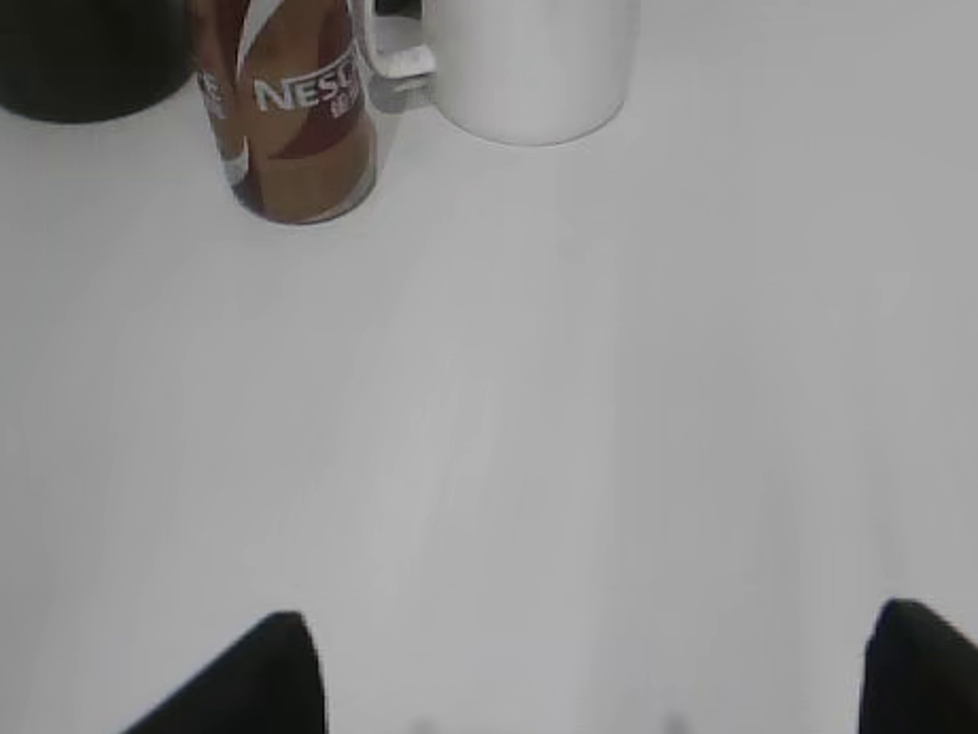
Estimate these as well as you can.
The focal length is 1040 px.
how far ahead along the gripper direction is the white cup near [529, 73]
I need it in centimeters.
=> around 32.5cm
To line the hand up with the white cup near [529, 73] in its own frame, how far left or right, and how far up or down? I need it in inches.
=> left: 0.8in, up: 1.8in
